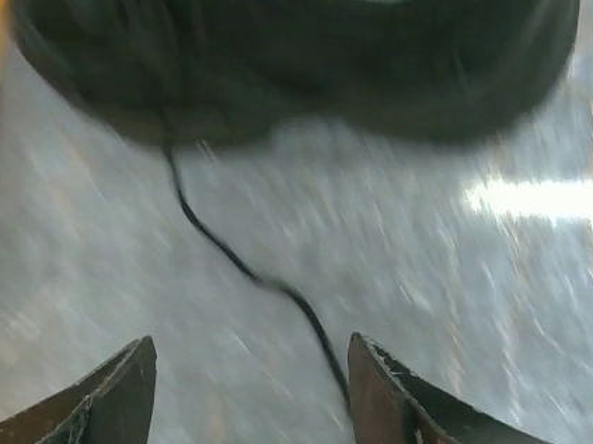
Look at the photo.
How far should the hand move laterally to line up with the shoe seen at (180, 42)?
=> left 3.2 cm
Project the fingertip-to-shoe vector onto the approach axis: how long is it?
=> ~15.3 cm
